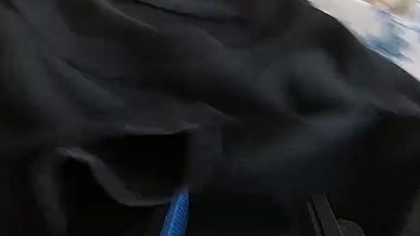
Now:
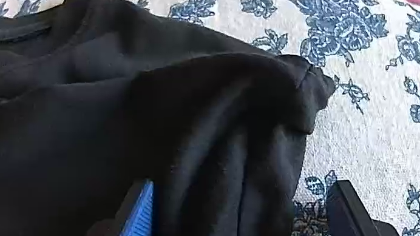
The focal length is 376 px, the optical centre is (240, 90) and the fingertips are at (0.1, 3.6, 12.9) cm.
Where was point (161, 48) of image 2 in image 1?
[376, 85]
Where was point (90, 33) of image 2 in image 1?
[298, 41]
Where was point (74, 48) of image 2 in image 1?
[287, 55]
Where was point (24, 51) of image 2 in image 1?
[217, 35]
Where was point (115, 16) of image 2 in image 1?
[328, 33]
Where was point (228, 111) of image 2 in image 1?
out of view
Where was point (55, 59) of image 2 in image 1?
[268, 62]
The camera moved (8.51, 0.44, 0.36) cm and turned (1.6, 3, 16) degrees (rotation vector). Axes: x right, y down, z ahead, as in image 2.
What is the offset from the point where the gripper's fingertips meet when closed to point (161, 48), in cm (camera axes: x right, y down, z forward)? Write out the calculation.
In image 1: (376, 85)
Lens distortion: small
Without the rotation = (376, 85) rotated by (-1.6, -3, -16) degrees = (349, 61)
Shift in x = 349 - 161 = 188 px
Pixels from centre = 349 - 240 = 109 px
Depth = (focal length · move right - pixels from centre · move ahead) / shift = (376 · 8.51 - 109 · 0.36) / 188 = (3199.76 - 39.24) / 188 = 3160.52 / 188 = 16.8 cm
Right of the camera = (x - centre x) · depth / focal length = (161 - 240) · 16.8 / 376 = -3.5 cm
Down from the camera = (y - centre y) · depth / focal length = (48 - 90) · 16.8 / 376 = -1.9 cm
Offset = (right, down, depth) - fingertips = (-3.5, -1.9, 16.8) - (0.1, 3.6, 12.9) = (-3.6, -5.5, 3.9) cm
Between the fingers? no
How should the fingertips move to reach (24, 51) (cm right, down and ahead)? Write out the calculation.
In image 1: (217, 35)
Lens distortion: too large to triangulate
Depth by eye ≈ 16.8 cm
Right of the camera ≈ -11.0 cm
Down from the camera ≈ -2.0 cm
Offset = (right, down, depth) - fingertips = (-11.0, -2.0, 16.8) - (0.1, 3.6, 12.9) = (-11.1, -5.6, 3.9) cm
Between the fingers? no
